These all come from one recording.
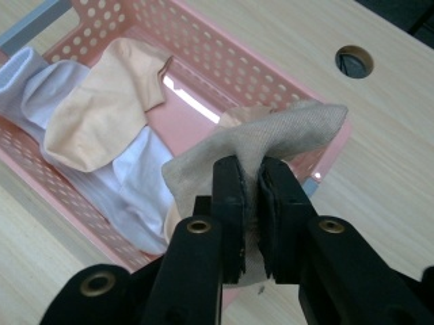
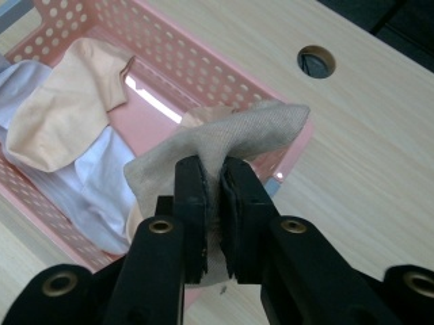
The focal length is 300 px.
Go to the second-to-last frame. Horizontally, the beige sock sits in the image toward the left.
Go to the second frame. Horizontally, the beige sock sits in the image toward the left.
